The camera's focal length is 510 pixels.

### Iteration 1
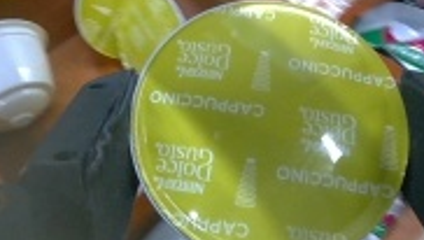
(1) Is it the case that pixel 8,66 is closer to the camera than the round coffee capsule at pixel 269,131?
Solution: no
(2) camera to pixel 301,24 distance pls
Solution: roughly 3.5 inches
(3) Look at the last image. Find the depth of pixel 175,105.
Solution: roughly 3.4 inches

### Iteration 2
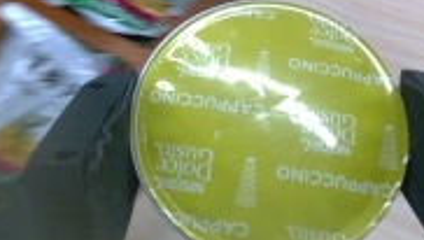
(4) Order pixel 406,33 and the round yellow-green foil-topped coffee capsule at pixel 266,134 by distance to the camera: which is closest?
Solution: the round yellow-green foil-topped coffee capsule at pixel 266,134
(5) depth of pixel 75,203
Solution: roughly 2.8 inches
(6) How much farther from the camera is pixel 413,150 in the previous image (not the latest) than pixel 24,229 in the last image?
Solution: 1.1 inches

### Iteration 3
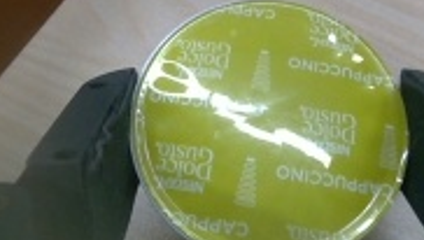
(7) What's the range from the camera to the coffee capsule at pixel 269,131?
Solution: roughly 3.4 inches
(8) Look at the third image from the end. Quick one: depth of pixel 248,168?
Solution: roughly 3.4 inches
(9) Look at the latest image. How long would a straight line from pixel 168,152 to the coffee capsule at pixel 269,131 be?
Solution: roughly 0.7 inches
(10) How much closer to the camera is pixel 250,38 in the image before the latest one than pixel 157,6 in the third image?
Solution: 2.7 inches
